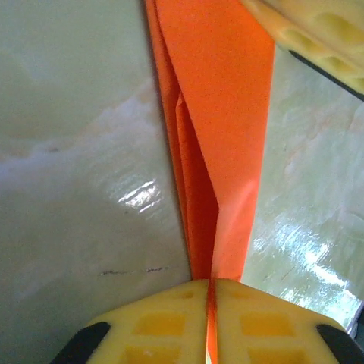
Q1. need to line up on the paper seen at 219,114, how much each way
A1. 2 millimeters right / 50 millimeters up

Q2. Where along the depth axis is the paper seen at 219,114, counting from the camera?
A2. ~76 millimeters

